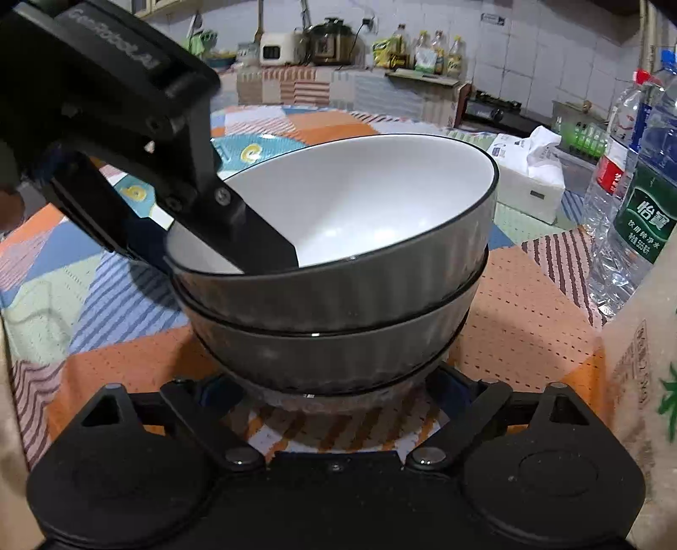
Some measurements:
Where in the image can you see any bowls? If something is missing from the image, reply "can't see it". <310, 190>
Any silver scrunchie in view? no
